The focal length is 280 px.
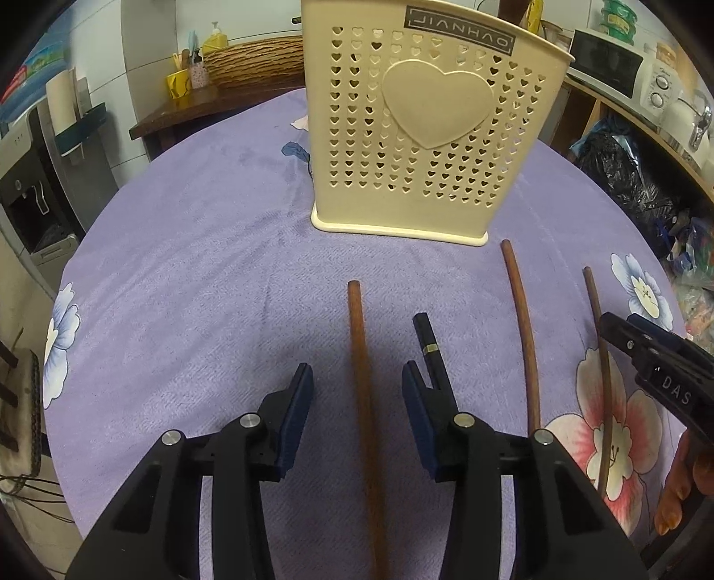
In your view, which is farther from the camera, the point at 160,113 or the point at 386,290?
the point at 160,113

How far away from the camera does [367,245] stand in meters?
0.179

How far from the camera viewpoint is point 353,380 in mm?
128

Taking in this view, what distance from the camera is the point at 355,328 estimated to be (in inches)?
5.61

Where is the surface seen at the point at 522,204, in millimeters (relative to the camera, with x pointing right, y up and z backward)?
(170, 98, -233)

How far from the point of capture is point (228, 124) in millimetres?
309

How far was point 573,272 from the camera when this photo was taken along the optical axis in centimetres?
18.4

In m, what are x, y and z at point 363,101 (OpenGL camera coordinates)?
(0.003, 0.097, -0.109)

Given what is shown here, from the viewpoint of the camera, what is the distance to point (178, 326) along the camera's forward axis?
13.4 centimetres

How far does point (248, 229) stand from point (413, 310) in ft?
0.414

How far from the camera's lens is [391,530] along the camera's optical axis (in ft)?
0.287

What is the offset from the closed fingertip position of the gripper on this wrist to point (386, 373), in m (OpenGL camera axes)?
(0.014, -0.002, 0.000)

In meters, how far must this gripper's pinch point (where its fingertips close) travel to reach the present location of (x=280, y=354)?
0.039

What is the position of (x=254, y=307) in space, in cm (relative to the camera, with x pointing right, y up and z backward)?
(-5.8, -0.4, -14.6)

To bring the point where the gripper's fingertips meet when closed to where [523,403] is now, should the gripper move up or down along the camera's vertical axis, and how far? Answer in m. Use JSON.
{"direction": "down", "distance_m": 0.023}

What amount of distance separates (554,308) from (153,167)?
0.446m

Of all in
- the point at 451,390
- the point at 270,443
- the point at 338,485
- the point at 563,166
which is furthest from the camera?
the point at 563,166

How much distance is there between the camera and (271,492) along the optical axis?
3.69 inches

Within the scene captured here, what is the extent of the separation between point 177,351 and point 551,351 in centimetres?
22.5

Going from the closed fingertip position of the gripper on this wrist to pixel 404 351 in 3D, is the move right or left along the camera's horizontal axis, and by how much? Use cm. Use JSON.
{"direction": "right", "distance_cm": 2.5}

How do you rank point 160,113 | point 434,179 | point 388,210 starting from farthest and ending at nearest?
1. point 160,113
2. point 388,210
3. point 434,179

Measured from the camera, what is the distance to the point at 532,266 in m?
0.182

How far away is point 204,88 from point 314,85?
0.945 meters

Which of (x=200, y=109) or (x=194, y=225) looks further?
(x=200, y=109)

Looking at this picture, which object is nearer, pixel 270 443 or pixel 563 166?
pixel 270 443

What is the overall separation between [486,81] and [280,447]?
6.85 inches

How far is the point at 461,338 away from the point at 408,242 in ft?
0.250
